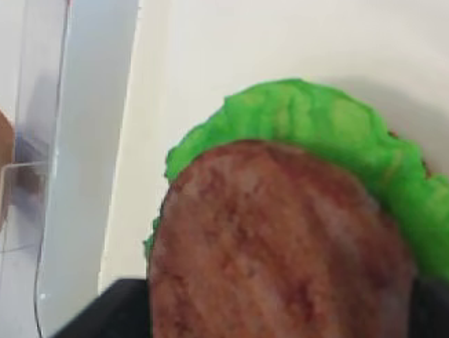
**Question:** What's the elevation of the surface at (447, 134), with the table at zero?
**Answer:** Its height is 0.0 cm.

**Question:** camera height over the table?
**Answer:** The camera is at 16.5 cm.

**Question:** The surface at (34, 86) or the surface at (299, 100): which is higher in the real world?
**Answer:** The surface at (299, 100) is higher.

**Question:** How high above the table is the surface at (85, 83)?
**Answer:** It's 1.7 cm up.

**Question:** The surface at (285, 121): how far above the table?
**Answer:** Its height is 2.1 cm.

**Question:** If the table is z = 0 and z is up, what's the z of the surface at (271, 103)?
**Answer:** It's 2.1 cm up.

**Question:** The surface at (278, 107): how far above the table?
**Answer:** It's 2.1 cm up.

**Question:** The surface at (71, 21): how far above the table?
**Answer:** It's 2.4 cm up.

